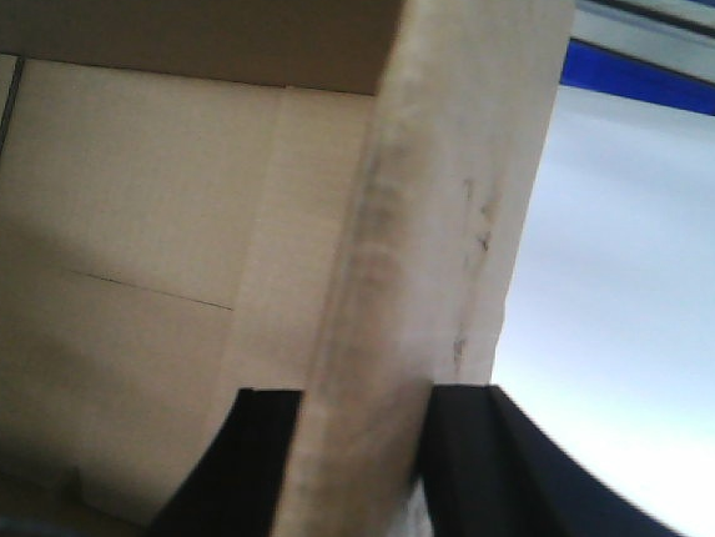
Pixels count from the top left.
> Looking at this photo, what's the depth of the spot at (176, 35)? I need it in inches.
It's 12.3in away.
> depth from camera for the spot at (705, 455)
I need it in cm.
Approximately 44.5cm.
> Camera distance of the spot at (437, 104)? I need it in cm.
8.0cm from the camera.
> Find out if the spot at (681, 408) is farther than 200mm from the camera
yes
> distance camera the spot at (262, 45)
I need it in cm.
Maybe 29.9cm.
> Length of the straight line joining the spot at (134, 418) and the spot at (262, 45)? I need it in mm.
Roughly 227mm in a straight line.
